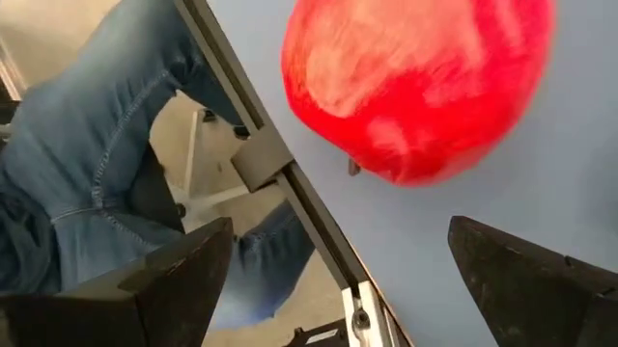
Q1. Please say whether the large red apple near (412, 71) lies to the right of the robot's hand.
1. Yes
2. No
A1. 1.

